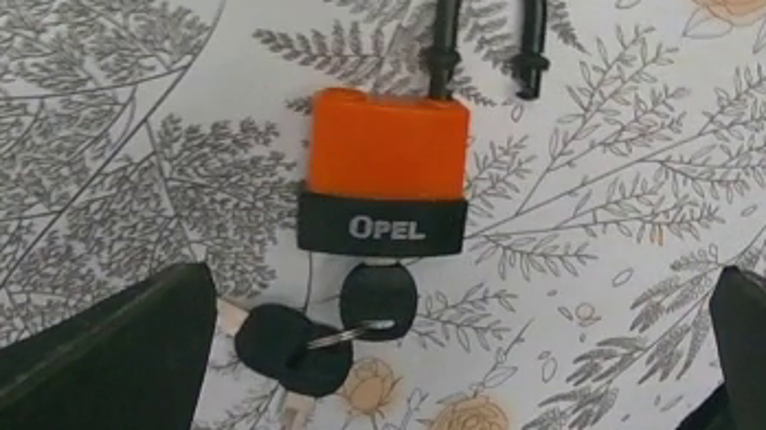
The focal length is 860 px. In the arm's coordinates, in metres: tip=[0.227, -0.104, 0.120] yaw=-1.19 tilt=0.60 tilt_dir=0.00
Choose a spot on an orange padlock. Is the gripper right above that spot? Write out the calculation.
Orange padlock: pixel (385, 185)
Spot straight below the gripper: (390, 155)
Error right in the picture: about -0.002 m
Error up in the picture: about -0.008 m
Picture right, in the arm's axes = (cos(yaw), sin(yaw)) = (cos(-1.19), sin(-1.19)) = (0.372, -0.928)
Picture up, in the arm's axes = (-sin(yaw), cos(yaw)) = (0.928, 0.372)
Move = error right * picture right + error up * picture up = -0.002 * (0.372, -0.928) + (-0.008) * (0.928, 0.372) = (-0.008, -0.001) m
New position = tip + move = (0.227, -0.104) + (-0.008, -0.001) = (0.219, -0.105) m
Distance to move = sqrt((-0.008)^2 + (-0.001)^2) = 0.008 m
Lined up (within 0.02 m)? 0.008 < 0.02, so yes
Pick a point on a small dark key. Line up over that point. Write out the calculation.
Small dark key: pixel (380, 290)
Spot straight below the gripper: (390, 155)
Error right in the picture: about -0.004 m
Error up in the picture: about -0.042 m
Picture right, in the arm's axes = (cos(yaw), sin(yaw)) = (cos(-1.19), sin(-1.19)) = (0.372, -0.928)
Picture up, in the arm's axes = (-sin(yaw), cos(yaw)) = (0.928, 0.372)
Move = error right * picture right + error up * picture up = -0.004 * (0.372, -0.928) + (-0.042) * (0.928, 0.372) = (-0.040, -0.012) m
New position = tip + move = (0.227, -0.104) + (-0.040, -0.012) = (0.187, -0.116) m
Distance to move = sqrt((-0.040)^2 + (-0.012)^2) = 0.042 m
Lined up before the move (within 0.02 m)? 0.042 >= 0.02, so no
